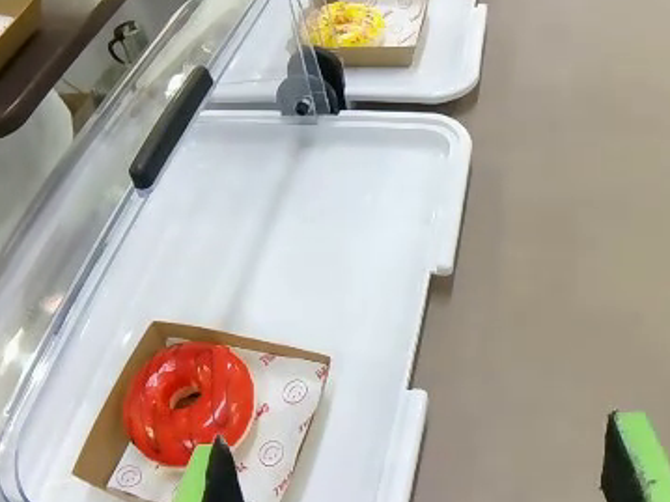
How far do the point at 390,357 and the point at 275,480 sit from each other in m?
0.118

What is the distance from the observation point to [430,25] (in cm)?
74.3

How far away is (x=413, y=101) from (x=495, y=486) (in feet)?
1.224

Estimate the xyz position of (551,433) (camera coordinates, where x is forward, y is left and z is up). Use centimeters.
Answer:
(41.4, -14.0, -11.9)

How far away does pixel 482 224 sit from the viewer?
541 millimetres

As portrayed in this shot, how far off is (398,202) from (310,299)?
11.7 centimetres

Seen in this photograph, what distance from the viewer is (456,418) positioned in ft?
1.424

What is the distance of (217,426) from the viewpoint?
41.9 cm

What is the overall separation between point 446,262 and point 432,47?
31.6cm

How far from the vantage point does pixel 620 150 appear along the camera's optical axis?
0.573 metres

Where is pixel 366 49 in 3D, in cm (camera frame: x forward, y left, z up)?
(68.6, -3.2, 21.0)

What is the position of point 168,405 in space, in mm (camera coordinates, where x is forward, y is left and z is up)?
(432, 110, -102)

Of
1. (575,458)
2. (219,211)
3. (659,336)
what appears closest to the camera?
(575,458)

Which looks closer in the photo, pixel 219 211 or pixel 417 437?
pixel 417 437

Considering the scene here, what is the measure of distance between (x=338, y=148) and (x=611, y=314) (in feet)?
0.941

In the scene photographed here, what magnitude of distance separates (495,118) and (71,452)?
472 mm

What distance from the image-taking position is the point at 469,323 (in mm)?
481

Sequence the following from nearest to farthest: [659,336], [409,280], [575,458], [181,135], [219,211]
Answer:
[181,135] → [575,458] → [659,336] → [409,280] → [219,211]

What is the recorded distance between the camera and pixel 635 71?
25.40 inches

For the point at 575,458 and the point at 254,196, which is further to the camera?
the point at 254,196

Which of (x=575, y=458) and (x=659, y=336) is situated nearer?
(x=575, y=458)

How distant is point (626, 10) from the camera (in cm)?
72.3

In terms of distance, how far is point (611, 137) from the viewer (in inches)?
23.01
